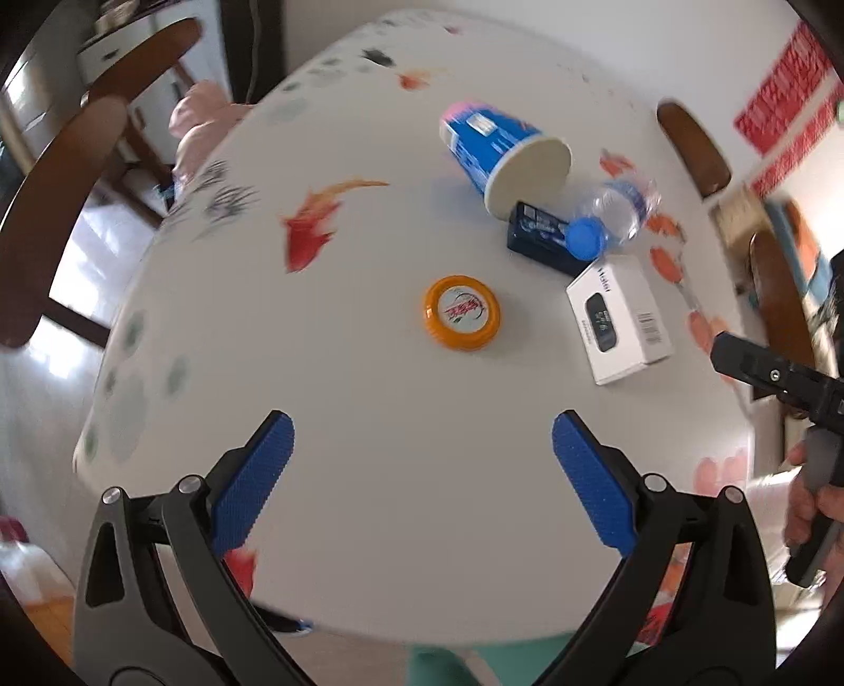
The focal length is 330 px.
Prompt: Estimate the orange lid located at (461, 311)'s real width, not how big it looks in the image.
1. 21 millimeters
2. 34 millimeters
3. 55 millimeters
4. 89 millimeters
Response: 3.

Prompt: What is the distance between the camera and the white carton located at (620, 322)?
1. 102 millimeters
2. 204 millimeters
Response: 2.

